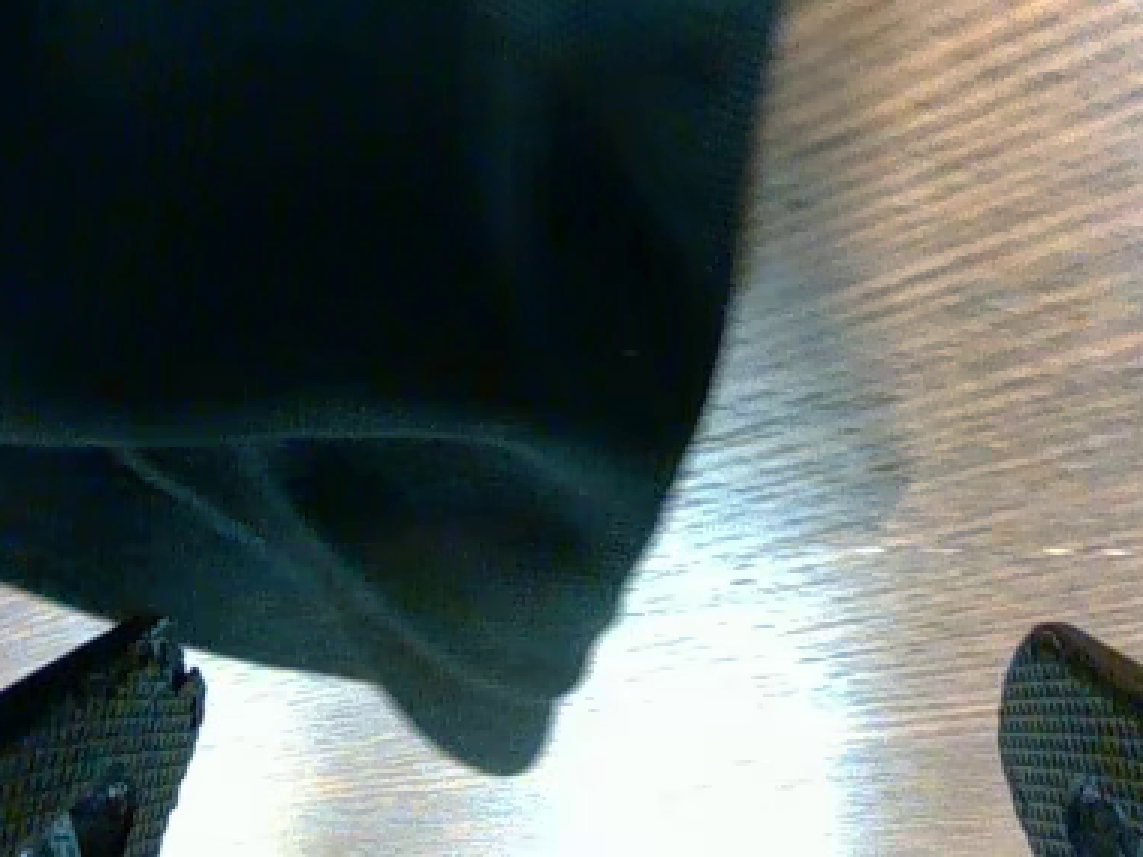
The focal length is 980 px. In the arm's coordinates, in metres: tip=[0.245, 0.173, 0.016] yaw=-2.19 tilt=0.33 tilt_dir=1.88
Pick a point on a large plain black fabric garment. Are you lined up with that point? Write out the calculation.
Large plain black fabric garment: at (300, 149)
Spot straight below the gripper: (645, 462)
Gap right in the picture ≈ -0.026 m
Gap up in the picture ≈ 0.049 m
Picture right, in the arm's axes = (cos(yaw), sin(yaw)) = (cos(-2.19), sin(-2.19)) = (-0.580, -0.814)
Picture up, in the arm's axes = (-sin(yaw), cos(yaw)) = (0.814, -0.580)
Move = gap right · picture right + gap up · picture up = -0.026 · (-0.580, -0.814) + 0.049 · (0.814, -0.580) = (0.055, -0.007) m
Goal = tip + move = (0.245, 0.173) + (0.055, -0.007) = (0.300, 0.166) m
Distance to move = √(0.055² + (-0.007)²) = 0.055 m
Lined up (within 0.02 m)? 0.055 ≥ 0.02, so no
